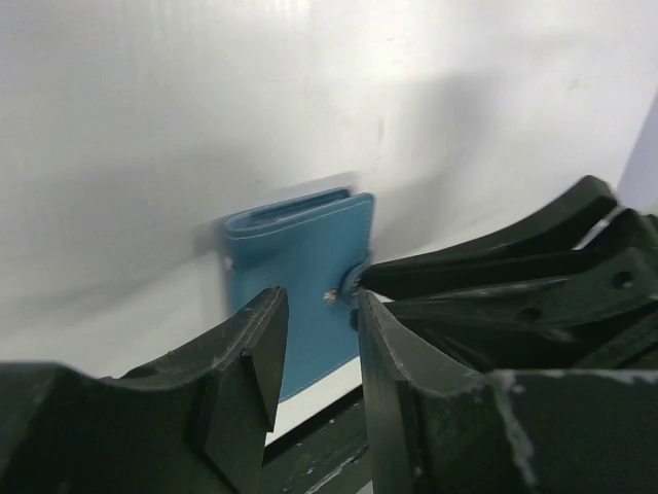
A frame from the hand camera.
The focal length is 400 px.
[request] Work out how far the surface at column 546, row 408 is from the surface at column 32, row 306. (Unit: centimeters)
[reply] 15.5 centimeters
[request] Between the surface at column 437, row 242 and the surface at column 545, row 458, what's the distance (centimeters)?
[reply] 27.0 centimeters
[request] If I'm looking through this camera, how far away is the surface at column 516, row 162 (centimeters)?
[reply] 32.5 centimeters
